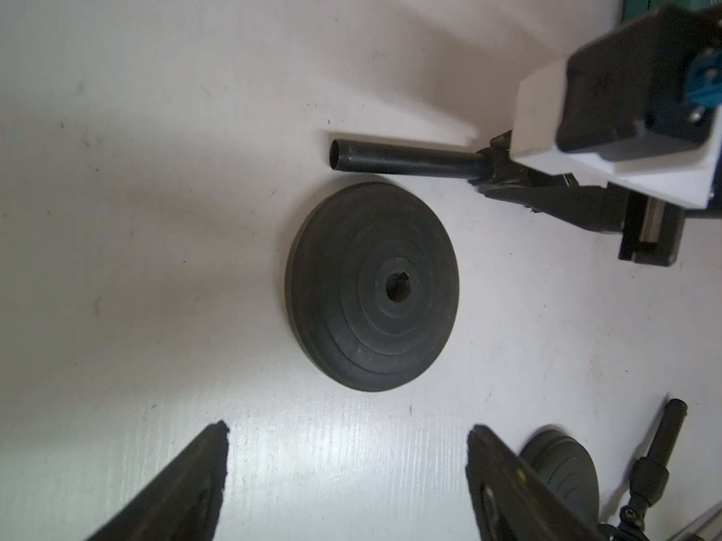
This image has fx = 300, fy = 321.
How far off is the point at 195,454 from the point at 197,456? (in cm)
0.1 cm
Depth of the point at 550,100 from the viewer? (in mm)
137 mm
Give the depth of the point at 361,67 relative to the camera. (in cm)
18.2 cm
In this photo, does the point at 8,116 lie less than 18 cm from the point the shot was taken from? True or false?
true
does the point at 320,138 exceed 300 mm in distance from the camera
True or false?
false
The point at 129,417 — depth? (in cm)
12.2 cm
